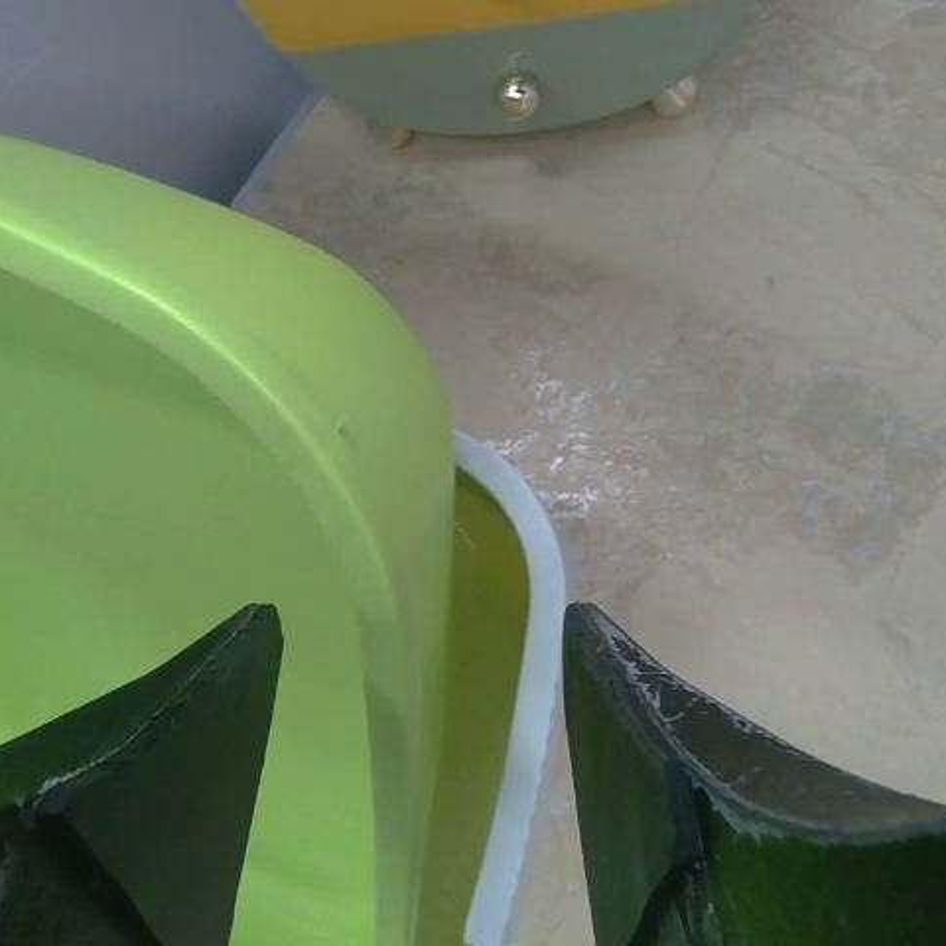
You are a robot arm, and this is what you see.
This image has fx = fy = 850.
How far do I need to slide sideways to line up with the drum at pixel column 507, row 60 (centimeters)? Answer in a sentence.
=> The left/right displacement of the drum at pixel column 507, row 60 relative to the tool tip is 2.6 centimeters to the right.
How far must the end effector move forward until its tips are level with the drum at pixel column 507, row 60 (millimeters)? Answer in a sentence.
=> For the fingertips to be even with the drum at pixel column 507, row 60, the arm must advance 328 millimeters.
